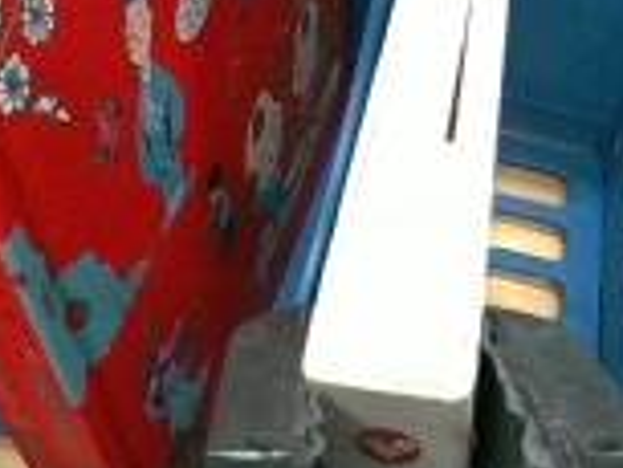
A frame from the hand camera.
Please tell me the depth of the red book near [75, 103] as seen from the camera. That's 122 mm.
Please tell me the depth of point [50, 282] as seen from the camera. That's 122 mm.
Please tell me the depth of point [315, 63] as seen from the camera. That's 245 mm.
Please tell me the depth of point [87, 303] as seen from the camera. That's 133 mm.
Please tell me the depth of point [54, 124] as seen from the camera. That's 117 mm.
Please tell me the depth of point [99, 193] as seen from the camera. That's 132 mm.
